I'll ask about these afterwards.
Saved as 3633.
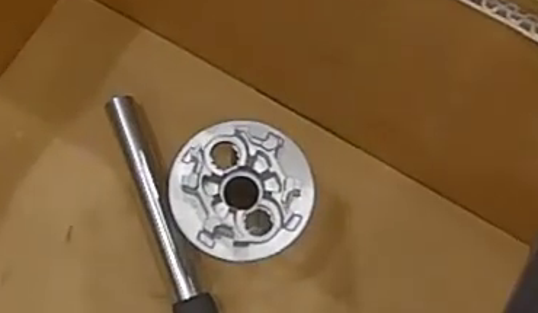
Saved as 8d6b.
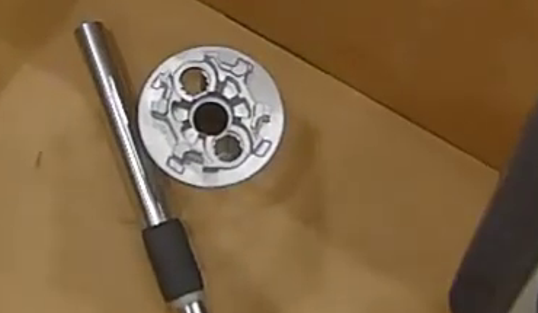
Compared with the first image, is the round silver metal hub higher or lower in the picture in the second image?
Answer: higher
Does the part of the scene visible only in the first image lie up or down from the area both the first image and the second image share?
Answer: up
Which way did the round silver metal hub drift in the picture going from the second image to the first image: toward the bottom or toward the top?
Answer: toward the bottom
